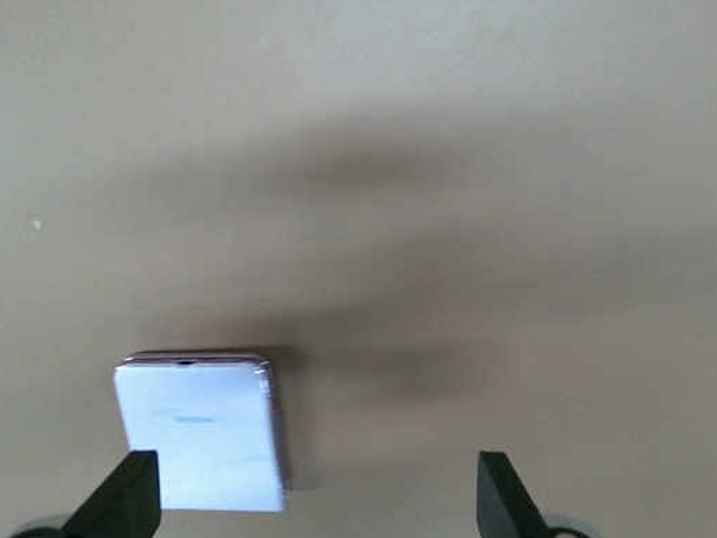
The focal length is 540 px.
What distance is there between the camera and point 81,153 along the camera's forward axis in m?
0.23

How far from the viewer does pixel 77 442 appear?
0.28 metres

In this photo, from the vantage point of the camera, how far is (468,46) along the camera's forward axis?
21.3 cm

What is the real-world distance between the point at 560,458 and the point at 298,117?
0.21 m

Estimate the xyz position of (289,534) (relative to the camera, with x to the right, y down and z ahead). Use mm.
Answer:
(-38, 146, 297)

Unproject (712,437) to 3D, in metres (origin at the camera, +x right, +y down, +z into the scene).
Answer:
(0.173, 0.082, 0.264)

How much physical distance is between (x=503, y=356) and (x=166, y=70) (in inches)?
7.73

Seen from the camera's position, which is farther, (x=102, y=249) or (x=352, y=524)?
(x=352, y=524)

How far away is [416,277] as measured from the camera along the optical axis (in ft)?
0.81

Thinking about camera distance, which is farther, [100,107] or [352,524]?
[352,524]

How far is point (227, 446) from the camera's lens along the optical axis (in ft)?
0.85

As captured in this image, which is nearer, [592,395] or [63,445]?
[592,395]

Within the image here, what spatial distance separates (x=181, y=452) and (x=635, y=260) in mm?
231

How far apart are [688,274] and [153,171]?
0.790 ft

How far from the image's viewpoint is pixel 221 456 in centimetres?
26.3

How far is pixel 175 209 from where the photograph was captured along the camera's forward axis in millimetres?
240

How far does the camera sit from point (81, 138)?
0.758ft
